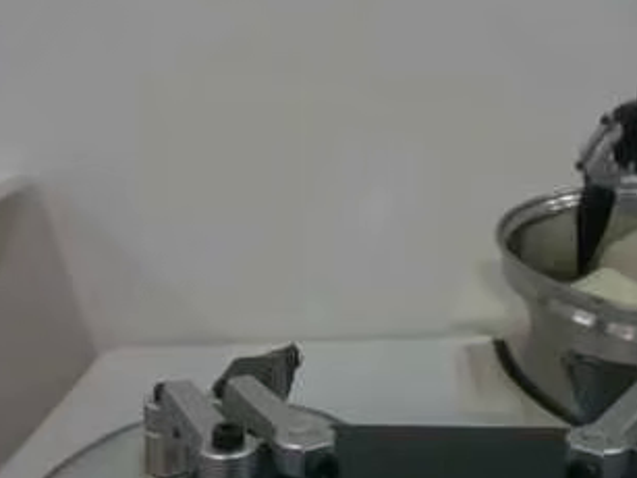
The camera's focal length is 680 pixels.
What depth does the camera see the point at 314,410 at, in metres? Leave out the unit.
0.653

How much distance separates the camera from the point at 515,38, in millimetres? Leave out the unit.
668

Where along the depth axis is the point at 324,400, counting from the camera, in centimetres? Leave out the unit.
67.7

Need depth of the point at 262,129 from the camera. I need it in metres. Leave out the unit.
0.733

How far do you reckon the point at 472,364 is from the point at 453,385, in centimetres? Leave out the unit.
24.3

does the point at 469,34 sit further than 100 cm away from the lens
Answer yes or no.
No.

